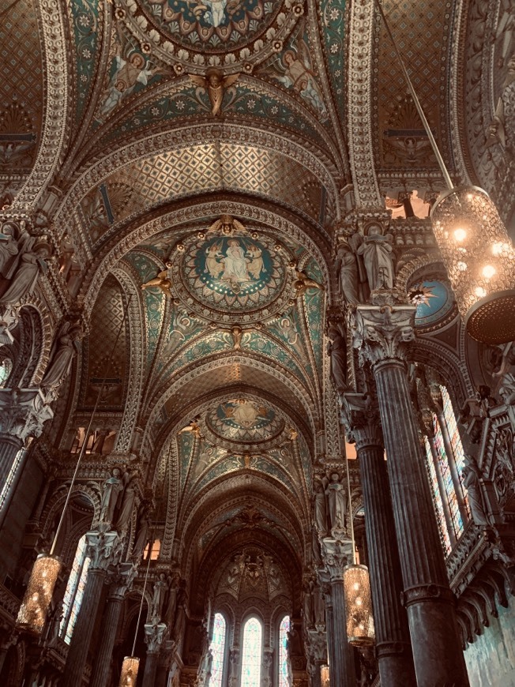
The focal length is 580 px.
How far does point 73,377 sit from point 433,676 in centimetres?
1363

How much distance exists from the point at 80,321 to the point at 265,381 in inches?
361

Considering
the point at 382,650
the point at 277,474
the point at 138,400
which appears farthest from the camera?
the point at 277,474

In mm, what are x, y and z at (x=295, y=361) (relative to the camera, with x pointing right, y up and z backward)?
(1125, -533, -17312)

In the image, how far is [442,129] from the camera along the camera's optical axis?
1050 centimetres

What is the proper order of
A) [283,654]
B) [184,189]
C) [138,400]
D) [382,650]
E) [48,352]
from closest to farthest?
[382,650], [48,352], [184,189], [138,400], [283,654]

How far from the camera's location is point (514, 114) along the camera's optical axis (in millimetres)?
7980

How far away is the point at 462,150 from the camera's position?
1003 centimetres

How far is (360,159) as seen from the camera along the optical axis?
10727 mm

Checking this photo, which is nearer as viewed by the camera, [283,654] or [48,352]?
[48,352]

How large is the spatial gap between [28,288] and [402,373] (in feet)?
20.1

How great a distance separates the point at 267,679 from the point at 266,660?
0.84 metres

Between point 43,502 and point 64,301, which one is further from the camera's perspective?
point 43,502

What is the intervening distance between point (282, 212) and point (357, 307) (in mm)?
5300

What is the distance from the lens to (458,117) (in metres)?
10.2

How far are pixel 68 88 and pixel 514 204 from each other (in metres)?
8.46

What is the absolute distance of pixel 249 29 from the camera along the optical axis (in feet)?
37.5

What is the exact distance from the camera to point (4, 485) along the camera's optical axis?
357 inches

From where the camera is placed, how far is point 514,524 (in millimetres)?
8148

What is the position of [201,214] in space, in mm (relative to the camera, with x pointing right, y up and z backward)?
(-1304, 3024, -13523)

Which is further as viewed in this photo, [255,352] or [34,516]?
[255,352]

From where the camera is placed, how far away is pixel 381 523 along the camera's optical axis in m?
7.79

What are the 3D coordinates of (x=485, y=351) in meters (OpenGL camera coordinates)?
(3.78, -0.12, -9.58)
